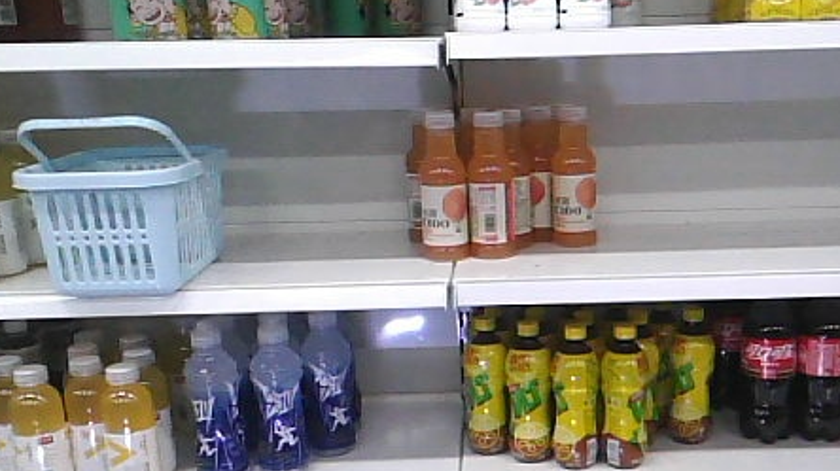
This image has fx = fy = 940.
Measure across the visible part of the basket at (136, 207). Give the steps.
Actual size ≈ 24.6 cm
Endpoints: (31, 207), (222, 207)
Apparent size = 222 - 31 = 191 px
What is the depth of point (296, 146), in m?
1.46
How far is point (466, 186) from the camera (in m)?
1.26
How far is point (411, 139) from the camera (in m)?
1.45
